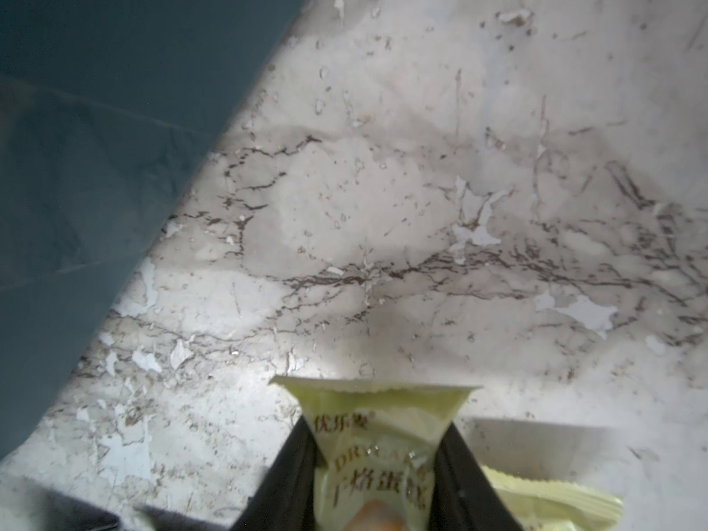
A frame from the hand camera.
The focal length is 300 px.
Input: Could you check which is nearer to the camera, the spot at 438,136 or the pale yellow cookie packet at 375,464?
Output: the pale yellow cookie packet at 375,464
Input: Distance, the pale yellow cookie packet at 375,464 to the spot at 438,136 in millimetres? Spell it out.
Output: ninety-eight millimetres
Input: Compared with the spot at 540,448, is the spot at 490,82 farther from the camera? Write 1 for yes and 0 for no.
Output: 0
